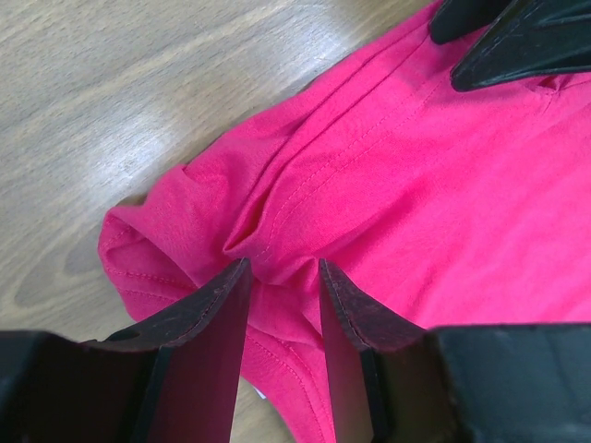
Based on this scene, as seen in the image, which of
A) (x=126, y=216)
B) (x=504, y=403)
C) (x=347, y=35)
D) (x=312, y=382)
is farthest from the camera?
(x=312, y=382)

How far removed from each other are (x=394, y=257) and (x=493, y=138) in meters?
0.08

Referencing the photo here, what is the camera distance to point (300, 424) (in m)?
0.21

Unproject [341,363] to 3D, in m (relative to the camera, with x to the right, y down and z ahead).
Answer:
(0.009, 0.029, 0.077)

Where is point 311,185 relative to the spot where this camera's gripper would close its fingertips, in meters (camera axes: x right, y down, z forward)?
(0.012, -0.035, 0.019)

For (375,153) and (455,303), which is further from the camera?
(455,303)

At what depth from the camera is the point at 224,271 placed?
12.6cm

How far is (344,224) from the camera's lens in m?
0.18

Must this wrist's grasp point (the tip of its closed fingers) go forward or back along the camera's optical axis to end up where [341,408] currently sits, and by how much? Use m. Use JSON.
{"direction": "back", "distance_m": 0.069}

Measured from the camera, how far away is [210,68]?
16.1 centimetres

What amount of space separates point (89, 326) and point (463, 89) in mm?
208

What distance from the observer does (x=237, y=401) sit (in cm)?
20.9

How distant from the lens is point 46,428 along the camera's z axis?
35 mm

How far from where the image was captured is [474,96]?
0.18 metres

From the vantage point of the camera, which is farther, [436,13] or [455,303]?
[455,303]

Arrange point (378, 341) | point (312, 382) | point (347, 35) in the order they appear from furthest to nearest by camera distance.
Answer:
point (312, 382) → point (347, 35) → point (378, 341)

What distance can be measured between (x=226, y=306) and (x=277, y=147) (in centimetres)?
8.5

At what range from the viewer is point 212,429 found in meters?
0.09

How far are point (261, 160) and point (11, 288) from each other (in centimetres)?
12.9

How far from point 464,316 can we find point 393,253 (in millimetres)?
86

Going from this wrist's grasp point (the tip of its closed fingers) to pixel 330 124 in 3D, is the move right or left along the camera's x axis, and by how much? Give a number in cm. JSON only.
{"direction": "right", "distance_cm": 2.1}

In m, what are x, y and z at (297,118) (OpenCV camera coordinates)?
(0.000, -0.050, 0.166)

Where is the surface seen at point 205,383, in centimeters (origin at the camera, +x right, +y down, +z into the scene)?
(-2.0, 3.4, 7.9)

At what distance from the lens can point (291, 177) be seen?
0.16 metres

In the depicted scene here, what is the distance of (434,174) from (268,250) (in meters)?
0.09

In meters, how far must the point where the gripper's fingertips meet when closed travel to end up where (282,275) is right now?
0.02

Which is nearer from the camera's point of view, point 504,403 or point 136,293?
point 504,403
